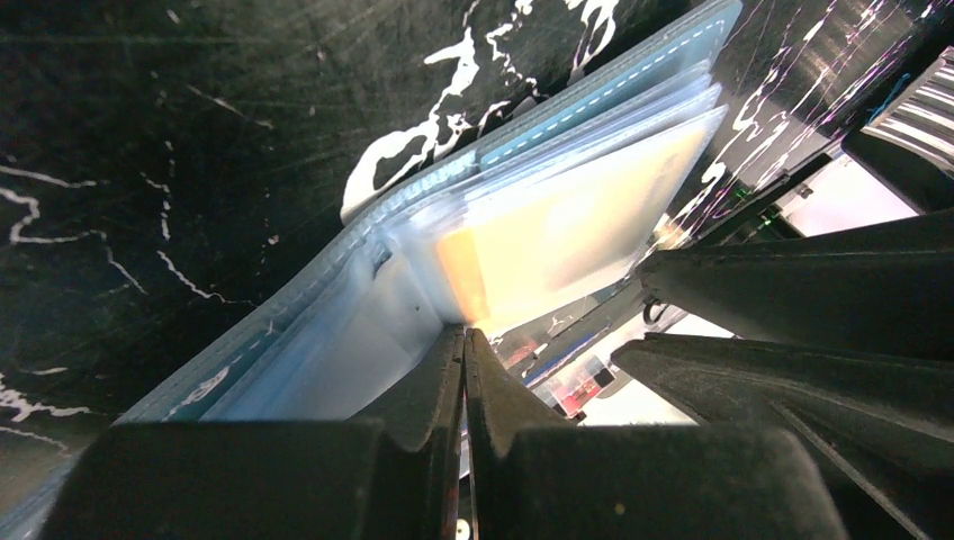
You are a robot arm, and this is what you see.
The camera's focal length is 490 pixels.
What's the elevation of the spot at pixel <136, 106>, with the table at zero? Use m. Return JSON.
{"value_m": 0.00}
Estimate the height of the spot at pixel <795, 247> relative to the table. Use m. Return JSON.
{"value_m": 0.04}
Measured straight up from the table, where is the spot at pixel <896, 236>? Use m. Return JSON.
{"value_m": 0.06}
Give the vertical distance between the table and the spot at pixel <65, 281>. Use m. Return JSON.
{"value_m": 0.00}
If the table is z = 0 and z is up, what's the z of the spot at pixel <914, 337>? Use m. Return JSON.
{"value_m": 0.08}
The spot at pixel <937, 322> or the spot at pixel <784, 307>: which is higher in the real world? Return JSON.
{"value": "spot at pixel <937, 322>"}
